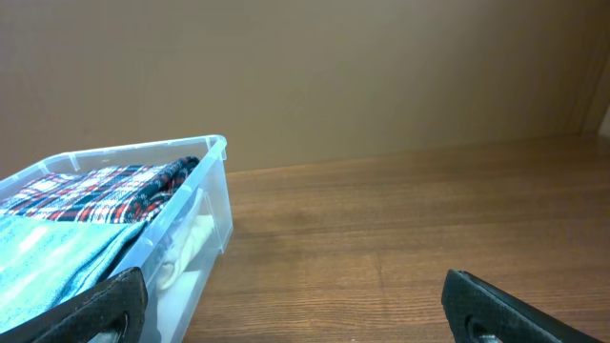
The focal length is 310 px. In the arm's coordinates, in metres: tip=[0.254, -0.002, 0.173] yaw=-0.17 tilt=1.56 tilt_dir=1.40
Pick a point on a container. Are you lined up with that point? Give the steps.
Container: pixel (193, 215)
Going straight down, the gripper lands: below the image
Gap right in the image ≈ -0.123 m
Gap up in the image ≈ 0.192 m
Image right, in the arm's axes = (cos(yaw), sin(yaw)) = (cos(-0.17), sin(-0.17)) = (0.986, -0.169)
Image up, in the arm's axes = (-sin(yaw), cos(yaw)) = (0.169, 0.986)
Move = gap right · image right + gap up · image up = -0.123 · (0.986, -0.169) + 0.192 · (0.169, 0.986) = (-0.089, 0.210) m
Target = tip + move = (0.254, -0.002) + (-0.089, 0.210) = (0.165, 0.208) m
Length of the move = √((-0.089)² + 0.210²) = 0.228 m
Lined up (within 0.02 m)? 0.228 ≥ 0.02, so no
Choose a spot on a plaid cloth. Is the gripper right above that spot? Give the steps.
Plaid cloth: pixel (117, 194)
Going straight down, the gripper lands: below the image
Gap right in the image ≈ -0.203 m
Gap up in the image ≈ 0.205 m
Image right, in the arm's axes = (cos(yaw), sin(yaw)) = (cos(-0.17), sin(-0.17)) = (0.986, -0.169)
Image up, in the arm's axes = (-sin(yaw), cos(yaw)) = (0.169, 0.986)
Move = gap right · image right + gap up · image up = -0.203 · (0.986, -0.169) + 0.205 · (0.169, 0.986) = (-0.166, 0.236) m
Target = tip + move = (0.254, -0.002) + (-0.166, 0.236) = (0.088, 0.234) m
Length of the move = √((-0.166)² + 0.236²) = 0.289 m
Lined up (within 0.02 m)? 0.289 ≥ 0.02, so no
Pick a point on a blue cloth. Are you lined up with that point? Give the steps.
Blue cloth: pixel (58, 253)
Going straight down, the gripper lands: below the image
Gap right in the image ≈ -0.191 m
Gap up in the image ≈ 0.107 m
Image right, in the arm's axes = (cos(yaw), sin(yaw)) = (cos(-0.17), sin(-0.17)) = (0.986, -0.169)
Image up, in the arm's axes = (-sin(yaw), cos(yaw)) = (0.169, 0.986)
Move = gap right · image right + gap up · image up = -0.191 · (0.986, -0.169) + 0.107 · (0.169, 0.986) = (-0.170, 0.138) m
Target = tip + move = (0.254, -0.002) + (-0.170, 0.138) = (0.084, 0.136) m
Length of the move = √((-0.170)² + 0.138²) = 0.219 m
Lined up (within 0.02 m)? 0.219 ≥ 0.02, so no
